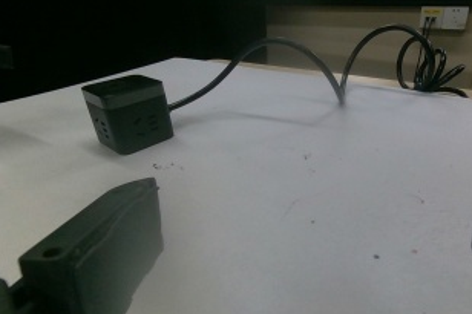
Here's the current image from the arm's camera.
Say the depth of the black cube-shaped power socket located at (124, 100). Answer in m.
0.293 m.

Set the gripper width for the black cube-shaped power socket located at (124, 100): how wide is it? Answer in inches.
2.7 in.

